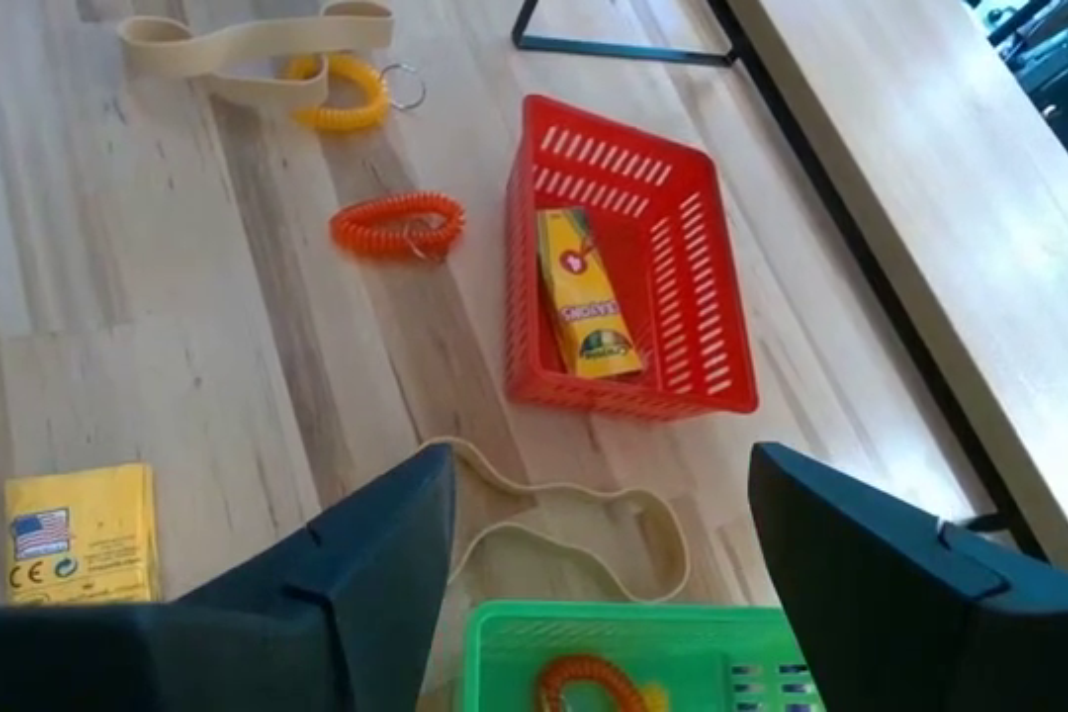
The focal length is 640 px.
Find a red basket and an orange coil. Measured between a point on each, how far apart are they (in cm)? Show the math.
Red basket: at (701, 339), depth ≈ 32.5 cm
Orange coil: at (398, 224), depth ≈ 30.9 cm
Difference in the image plane ≈ 15.9 cm
Depth difference = 32.5 - 30.9 = 1.6 cm
Distance = √(difference in the image plane² + depth difference²) = √(15.9² + 1.6²) = 16.0 cm
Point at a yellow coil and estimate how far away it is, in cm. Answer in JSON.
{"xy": [345, 89], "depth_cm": 33.4}
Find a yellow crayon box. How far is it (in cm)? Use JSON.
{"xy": [582, 297], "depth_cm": 31.8}
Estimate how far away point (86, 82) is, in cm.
27.4
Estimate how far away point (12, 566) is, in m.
0.187
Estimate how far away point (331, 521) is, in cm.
7.5
